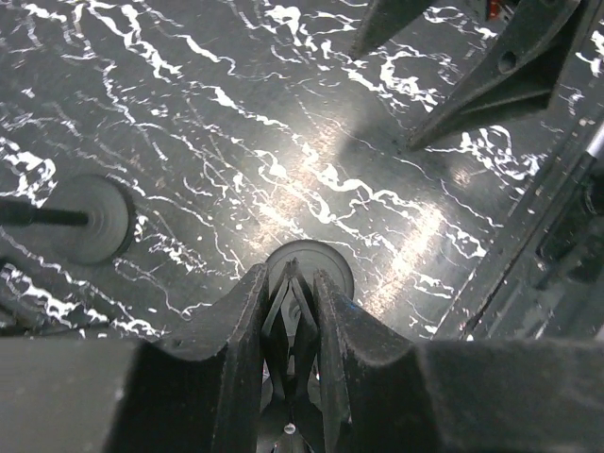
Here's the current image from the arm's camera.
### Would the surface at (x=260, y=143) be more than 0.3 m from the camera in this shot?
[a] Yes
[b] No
[a]

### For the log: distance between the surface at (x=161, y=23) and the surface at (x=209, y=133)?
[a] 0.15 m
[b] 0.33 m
[a]

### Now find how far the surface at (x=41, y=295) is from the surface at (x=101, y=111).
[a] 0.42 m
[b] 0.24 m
[b]

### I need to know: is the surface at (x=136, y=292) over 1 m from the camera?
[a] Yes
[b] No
[b]

